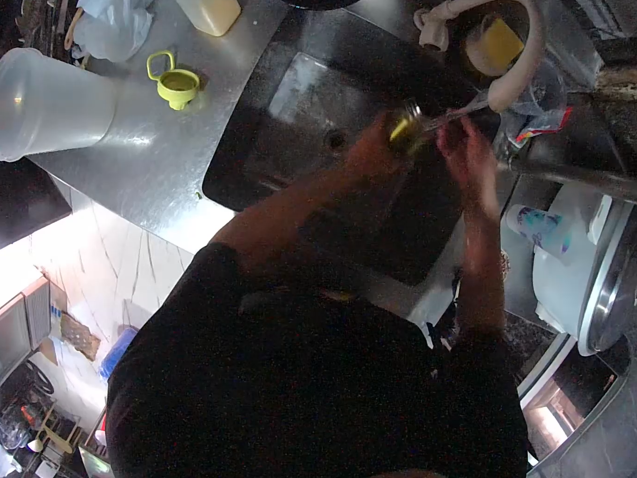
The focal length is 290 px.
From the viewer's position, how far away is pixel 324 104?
0.747m

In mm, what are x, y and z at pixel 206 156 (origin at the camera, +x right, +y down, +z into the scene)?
(-186, -136, 436)

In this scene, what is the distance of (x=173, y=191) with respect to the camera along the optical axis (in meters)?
0.449

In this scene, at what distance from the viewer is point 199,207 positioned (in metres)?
0.462

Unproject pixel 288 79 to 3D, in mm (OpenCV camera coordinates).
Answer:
(-82, -445, 705)

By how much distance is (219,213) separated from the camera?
1.533ft

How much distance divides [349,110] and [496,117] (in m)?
0.433

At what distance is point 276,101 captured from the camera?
72.0cm

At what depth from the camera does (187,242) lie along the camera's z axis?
481mm

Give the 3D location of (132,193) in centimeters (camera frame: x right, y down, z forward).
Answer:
(-34.3, -8.0, 44.3)

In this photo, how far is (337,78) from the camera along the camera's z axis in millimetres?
732

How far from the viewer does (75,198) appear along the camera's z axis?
4.000ft

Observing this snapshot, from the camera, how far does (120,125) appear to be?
15.57 inches
